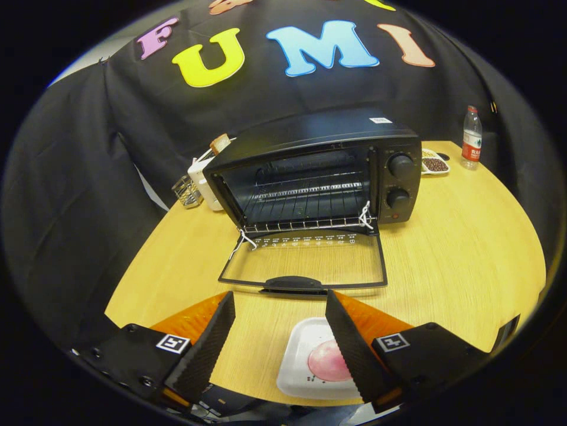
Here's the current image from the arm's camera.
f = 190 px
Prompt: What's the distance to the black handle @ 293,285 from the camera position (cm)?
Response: 24.9

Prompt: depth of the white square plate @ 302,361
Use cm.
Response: 18.3

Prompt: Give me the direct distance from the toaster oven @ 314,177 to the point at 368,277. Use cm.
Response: 30.2

